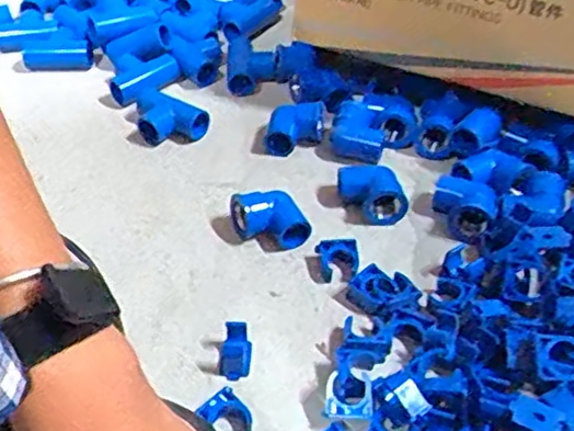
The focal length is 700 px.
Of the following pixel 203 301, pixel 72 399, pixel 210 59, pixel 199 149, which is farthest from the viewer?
pixel 210 59

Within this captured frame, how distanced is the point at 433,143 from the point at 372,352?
21.2cm

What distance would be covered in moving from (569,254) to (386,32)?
0.686 feet

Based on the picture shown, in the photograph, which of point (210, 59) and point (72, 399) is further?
point (210, 59)

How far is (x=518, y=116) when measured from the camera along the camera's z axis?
548 mm

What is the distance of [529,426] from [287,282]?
7.09 inches

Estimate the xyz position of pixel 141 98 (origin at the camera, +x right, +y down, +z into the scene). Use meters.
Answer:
(-0.128, -0.104, 0.619)

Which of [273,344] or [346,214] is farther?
[346,214]

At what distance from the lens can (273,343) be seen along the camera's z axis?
0.443 m

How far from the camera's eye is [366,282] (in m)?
0.459

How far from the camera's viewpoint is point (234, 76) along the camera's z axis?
2.218 feet

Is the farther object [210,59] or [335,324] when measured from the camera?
[210,59]

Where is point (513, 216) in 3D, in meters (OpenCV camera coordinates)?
(0.155, 0.001, 0.486)

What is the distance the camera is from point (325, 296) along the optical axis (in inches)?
18.64

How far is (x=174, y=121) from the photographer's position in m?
0.584

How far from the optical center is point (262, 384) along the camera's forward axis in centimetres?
42.1

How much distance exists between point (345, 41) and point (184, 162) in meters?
0.162

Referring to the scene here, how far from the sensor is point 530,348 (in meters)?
0.404

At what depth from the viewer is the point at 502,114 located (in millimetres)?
555

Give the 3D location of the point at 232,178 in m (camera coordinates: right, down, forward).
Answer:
(-0.043, -0.030, 0.561)

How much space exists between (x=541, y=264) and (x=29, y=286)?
34.1cm

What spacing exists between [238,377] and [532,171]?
0.855 feet

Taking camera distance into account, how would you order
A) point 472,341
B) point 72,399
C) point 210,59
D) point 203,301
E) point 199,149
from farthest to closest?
1. point 210,59
2. point 199,149
3. point 203,301
4. point 472,341
5. point 72,399
